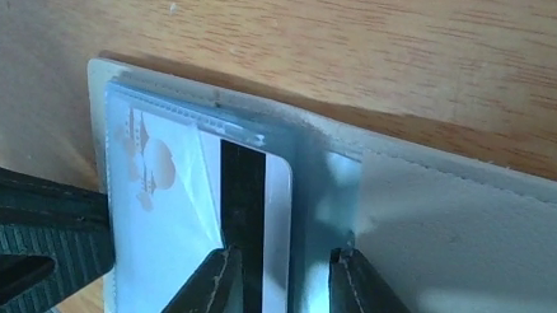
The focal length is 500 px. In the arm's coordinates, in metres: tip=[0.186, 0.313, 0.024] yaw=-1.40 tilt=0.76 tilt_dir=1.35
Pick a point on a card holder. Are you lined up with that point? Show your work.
Card holder: pixel (553, 286)
Spot straight below the gripper: (329, 249)
Gap right in the picture ≈ 0.042 m
Gap up in the picture ≈ 0.007 m (measured parallel to the ground, though from here the point appears below the landing spot)
Picture right, in the arm's axes = (cos(yaw), sin(yaw)) = (cos(-1.40), sin(-1.40)) = (0.170, -0.985)
Picture up, in the arm's axes = (-sin(yaw), cos(yaw)) = (0.985, 0.170)
Move = gap right × picture right + gap up × picture up = 0.042 × (0.170, -0.985) + 0.007 × (0.985, 0.170) = (0.014, -0.040) m
Target = tip + move = (0.186, 0.313) + (0.014, -0.040) = (0.200, 0.273) m
Length of the move = √(0.014² + (-0.040)²) = 0.042 m
Lined up (within 0.02 m)? 0.042 ≥ 0.02, so no
